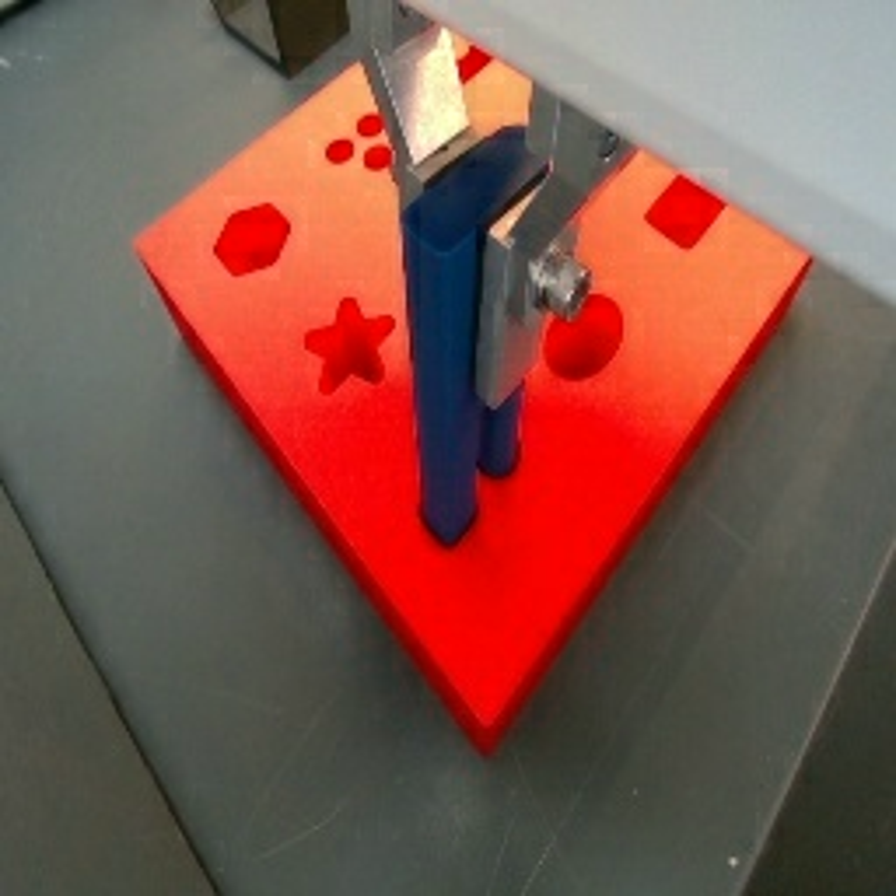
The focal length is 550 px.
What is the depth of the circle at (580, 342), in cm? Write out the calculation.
Real size ≈ 3.6 cm
Edges: (547, 367), (621, 314)
Size in pixels = √((621 - 547)² + (367 - 314)²) = 91 px
Depth = focal length × real size / size in pixels = 550 × 3.6 / 91 = 21.8 cm
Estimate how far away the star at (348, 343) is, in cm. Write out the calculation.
Real size ≈ 3.2 cm
Edges: (310, 352), (389, 334)
Size in pixels = √((389 - 310)² + (352 - 334)²) = 81 px
Depth = focal length × real size / size in pixels = 550 × 3.2 / 81 = 21.7 cm
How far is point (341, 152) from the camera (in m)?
0.273
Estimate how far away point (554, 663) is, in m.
0.217
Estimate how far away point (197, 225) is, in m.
0.255
